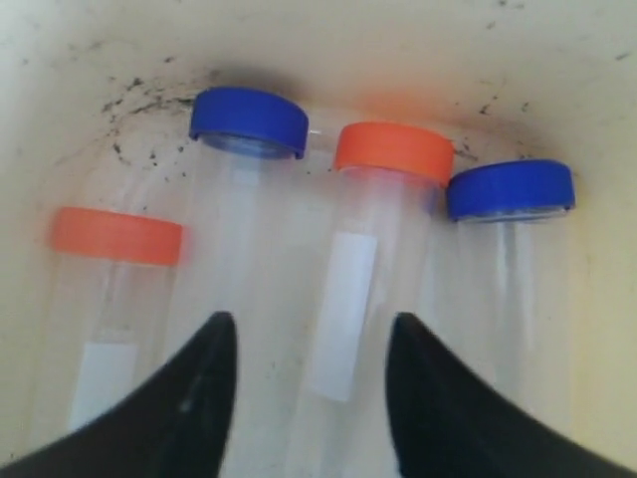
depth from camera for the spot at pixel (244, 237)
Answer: 0.155m
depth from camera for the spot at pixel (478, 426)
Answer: 0.074m
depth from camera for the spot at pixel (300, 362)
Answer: 0.152m
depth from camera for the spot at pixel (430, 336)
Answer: 0.107m
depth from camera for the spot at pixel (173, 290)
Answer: 0.152m
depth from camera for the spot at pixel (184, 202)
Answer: 0.156m
